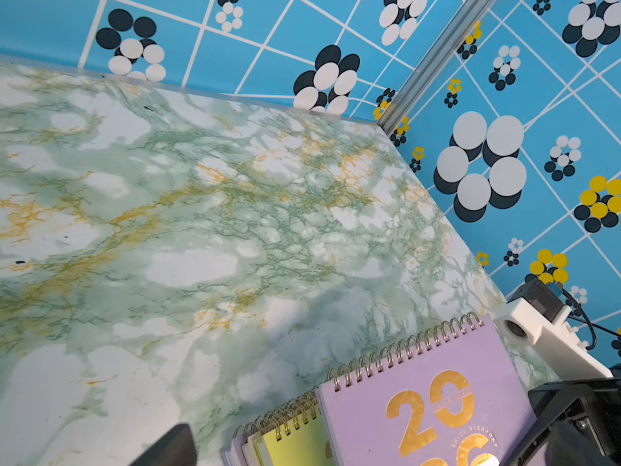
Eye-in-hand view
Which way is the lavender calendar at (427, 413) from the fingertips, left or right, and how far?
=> right 0.045 m
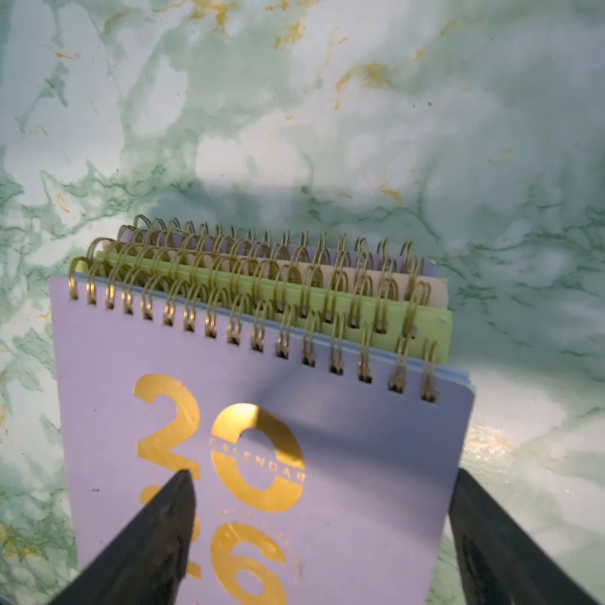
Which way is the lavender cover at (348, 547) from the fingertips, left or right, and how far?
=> right 0.011 m
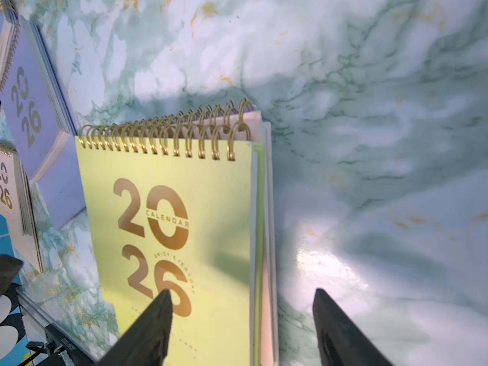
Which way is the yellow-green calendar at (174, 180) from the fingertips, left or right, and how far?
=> left 0.034 m
